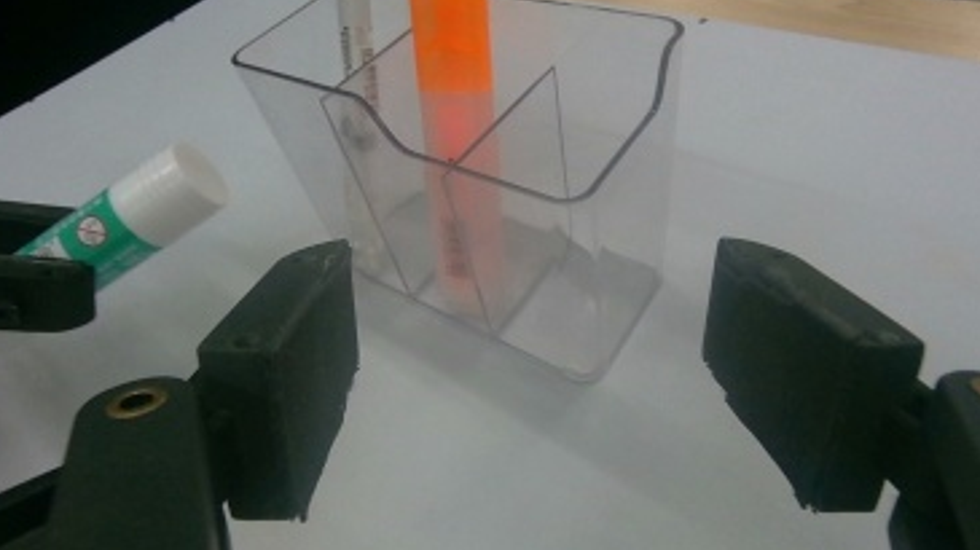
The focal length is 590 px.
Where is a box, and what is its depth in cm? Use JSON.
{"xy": [508, 232], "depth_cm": 15.9}
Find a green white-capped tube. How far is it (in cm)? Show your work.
Pixel: (140, 213)
Endpoints: (103, 190), (149, 256)
Size in pixels = sqrt((149 - 103)^2 + (256 - 190)^2) = 80 px
Real size: about 2.4 cm
Depth = focal length * real size / size in pixels = 590 * 2.4 / 80 = 17.7 cm
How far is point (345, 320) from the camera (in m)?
0.092
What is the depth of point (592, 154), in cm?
20.8
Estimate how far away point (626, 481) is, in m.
0.180
